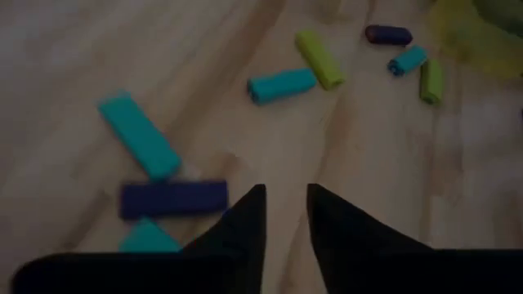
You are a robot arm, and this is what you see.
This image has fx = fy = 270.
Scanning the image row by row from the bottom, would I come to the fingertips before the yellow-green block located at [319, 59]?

yes

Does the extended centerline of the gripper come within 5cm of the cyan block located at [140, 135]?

no

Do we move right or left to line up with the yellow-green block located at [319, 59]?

right

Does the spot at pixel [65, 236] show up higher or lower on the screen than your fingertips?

lower

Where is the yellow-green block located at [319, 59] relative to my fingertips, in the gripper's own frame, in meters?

0.054m to the right / 0.049m up / 0.227m forward

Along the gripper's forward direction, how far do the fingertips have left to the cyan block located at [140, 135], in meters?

0.094m

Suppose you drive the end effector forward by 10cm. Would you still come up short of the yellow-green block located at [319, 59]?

yes

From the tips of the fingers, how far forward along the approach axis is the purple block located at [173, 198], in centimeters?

6.8cm

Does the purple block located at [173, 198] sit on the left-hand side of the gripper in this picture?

yes

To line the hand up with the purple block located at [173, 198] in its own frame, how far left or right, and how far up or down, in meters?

0.074m to the left / 0.042m down

